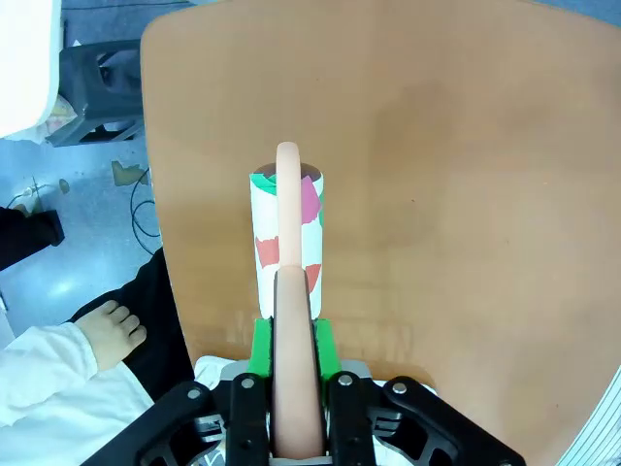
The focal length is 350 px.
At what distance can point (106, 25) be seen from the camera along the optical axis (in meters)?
1.045

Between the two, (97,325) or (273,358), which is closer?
(273,358)

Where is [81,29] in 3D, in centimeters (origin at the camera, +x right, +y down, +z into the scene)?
(-98.0, -89.6, 107.3)

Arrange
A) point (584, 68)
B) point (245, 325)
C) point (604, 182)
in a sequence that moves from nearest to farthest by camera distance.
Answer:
point (584, 68) → point (604, 182) → point (245, 325)

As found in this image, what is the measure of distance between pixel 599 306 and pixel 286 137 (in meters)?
0.373

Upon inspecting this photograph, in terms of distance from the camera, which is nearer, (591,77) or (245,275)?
(591,77)

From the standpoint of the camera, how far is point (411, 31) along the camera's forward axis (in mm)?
252

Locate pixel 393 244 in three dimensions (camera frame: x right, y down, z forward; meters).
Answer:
(0.078, 0.004, 0.328)

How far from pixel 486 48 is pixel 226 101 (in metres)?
0.244

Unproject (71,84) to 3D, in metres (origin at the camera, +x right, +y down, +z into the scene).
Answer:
(-0.675, -0.436, 0.760)

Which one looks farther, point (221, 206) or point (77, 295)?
point (77, 295)

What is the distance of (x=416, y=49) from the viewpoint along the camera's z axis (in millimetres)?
256

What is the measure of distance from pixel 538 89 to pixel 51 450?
67.3 centimetres

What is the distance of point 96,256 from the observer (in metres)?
1.392

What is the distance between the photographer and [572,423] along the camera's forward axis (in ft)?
1.138

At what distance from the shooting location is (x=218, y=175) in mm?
351

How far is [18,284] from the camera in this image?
5.630 ft

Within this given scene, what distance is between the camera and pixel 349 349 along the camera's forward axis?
1.284 feet

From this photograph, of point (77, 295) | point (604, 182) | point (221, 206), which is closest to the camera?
point (604, 182)

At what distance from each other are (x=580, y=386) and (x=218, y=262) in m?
0.482

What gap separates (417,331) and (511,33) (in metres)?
0.306

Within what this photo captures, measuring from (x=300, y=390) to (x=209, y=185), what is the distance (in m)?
0.297

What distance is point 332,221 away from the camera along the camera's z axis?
1.105 ft
